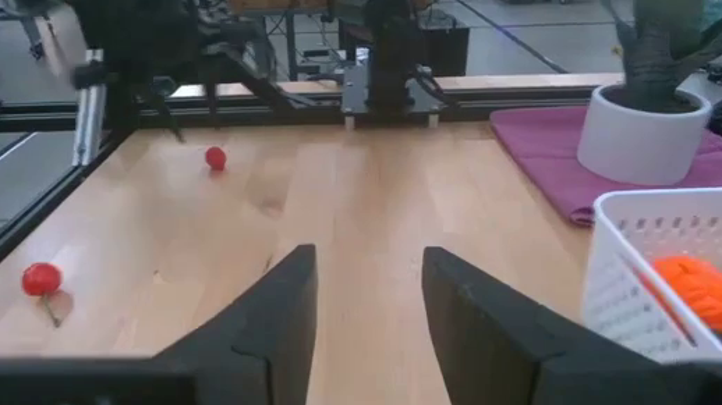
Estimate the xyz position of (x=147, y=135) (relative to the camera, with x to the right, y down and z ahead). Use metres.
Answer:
(-0.283, -0.088, 0.577)

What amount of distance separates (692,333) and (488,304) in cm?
17.5

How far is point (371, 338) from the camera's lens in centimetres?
29.8

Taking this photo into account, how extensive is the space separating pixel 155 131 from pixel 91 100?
8.8 centimetres

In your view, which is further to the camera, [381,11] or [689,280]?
[381,11]

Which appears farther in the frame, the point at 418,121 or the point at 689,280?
the point at 418,121

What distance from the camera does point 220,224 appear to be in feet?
1.33

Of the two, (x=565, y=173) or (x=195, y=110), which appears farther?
(x=195, y=110)

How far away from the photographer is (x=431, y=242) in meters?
0.38

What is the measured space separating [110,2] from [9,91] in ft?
10.89

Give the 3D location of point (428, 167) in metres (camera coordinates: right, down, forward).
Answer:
(0.072, -0.038, 0.494)

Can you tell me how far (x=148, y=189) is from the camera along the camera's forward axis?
0.46 metres

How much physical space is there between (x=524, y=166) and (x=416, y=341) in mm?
262

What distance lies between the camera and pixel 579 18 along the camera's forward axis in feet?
14.38

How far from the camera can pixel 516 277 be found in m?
0.35

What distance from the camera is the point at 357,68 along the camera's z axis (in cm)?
61.2

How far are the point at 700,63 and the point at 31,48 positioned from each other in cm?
458.4

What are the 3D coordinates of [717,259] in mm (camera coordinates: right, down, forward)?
(228, 37, 304)

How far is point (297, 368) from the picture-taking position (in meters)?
0.07

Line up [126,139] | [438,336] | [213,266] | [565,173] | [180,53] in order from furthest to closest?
[126,139]
[565,173]
[180,53]
[213,266]
[438,336]

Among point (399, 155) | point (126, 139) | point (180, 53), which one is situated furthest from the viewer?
point (126, 139)

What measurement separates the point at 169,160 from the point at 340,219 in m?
0.24

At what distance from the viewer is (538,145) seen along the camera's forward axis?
51.8cm
